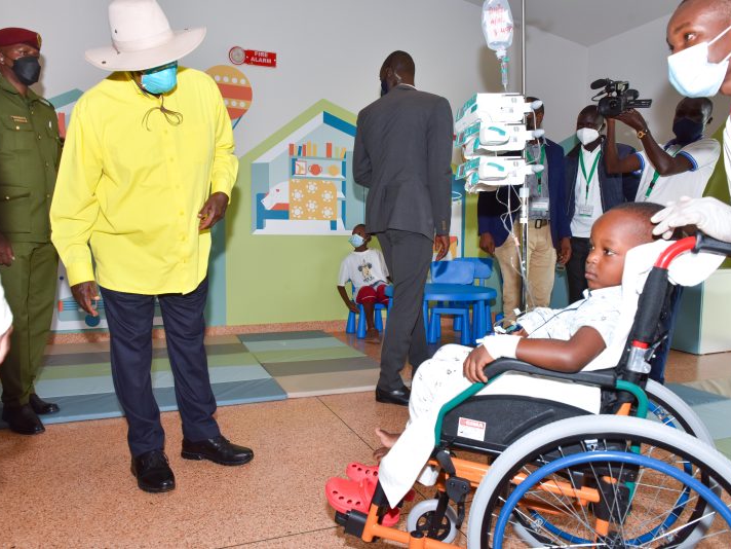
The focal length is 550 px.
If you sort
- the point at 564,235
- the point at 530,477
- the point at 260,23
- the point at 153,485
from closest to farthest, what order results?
the point at 530,477, the point at 153,485, the point at 564,235, the point at 260,23

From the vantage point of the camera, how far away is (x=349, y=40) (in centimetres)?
465

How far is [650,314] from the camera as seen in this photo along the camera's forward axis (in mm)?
1128

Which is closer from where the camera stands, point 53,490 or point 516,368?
point 516,368

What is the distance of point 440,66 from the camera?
499 centimetres

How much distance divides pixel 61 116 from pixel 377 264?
2575 mm

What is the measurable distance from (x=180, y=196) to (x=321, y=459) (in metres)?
1.08

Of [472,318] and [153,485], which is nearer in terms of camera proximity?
[153,485]

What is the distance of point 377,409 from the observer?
2655 mm

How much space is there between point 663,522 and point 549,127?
455cm

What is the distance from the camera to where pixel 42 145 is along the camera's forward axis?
8.26 ft

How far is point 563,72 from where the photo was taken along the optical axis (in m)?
5.34

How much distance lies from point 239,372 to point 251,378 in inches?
6.3

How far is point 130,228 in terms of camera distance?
176cm

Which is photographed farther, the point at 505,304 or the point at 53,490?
the point at 505,304

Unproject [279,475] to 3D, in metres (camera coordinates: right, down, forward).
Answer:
(-0.30, 0.71, 1.94)

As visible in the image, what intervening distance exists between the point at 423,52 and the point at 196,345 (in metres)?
3.86

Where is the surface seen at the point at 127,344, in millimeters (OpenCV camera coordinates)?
(-783, 232, 1798)

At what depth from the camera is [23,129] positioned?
7.97 feet

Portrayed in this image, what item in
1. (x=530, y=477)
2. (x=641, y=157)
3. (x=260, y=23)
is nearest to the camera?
(x=530, y=477)

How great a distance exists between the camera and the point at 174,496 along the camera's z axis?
70.1 inches

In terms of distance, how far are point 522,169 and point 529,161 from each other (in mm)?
197

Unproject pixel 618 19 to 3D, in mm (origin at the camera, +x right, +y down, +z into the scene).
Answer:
(2145, -2165, 4766)
